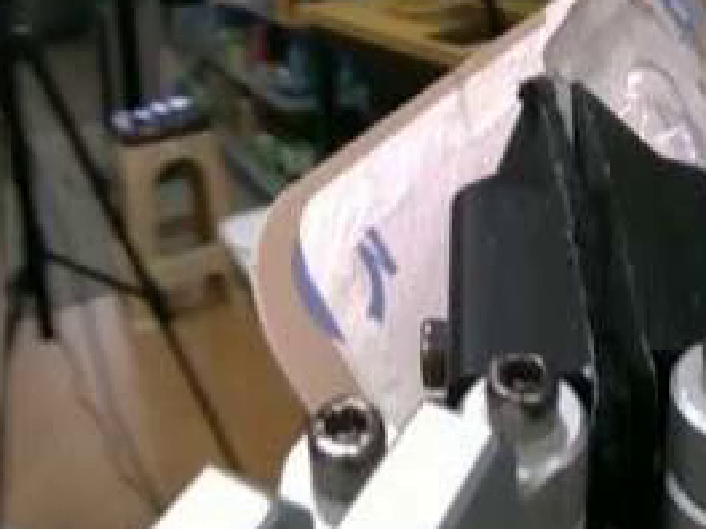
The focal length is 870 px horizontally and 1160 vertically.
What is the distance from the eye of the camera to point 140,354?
9.157 ft

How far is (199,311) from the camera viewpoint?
2918mm

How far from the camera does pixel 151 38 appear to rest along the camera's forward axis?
4.915m

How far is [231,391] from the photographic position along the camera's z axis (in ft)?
8.106

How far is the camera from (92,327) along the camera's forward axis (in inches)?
118.40

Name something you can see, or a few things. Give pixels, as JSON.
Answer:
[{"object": "clear plastic wrapper", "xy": [656, 68]}]

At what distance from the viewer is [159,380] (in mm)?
2646

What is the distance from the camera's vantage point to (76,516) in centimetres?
218.9

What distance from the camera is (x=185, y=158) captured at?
9.412 ft
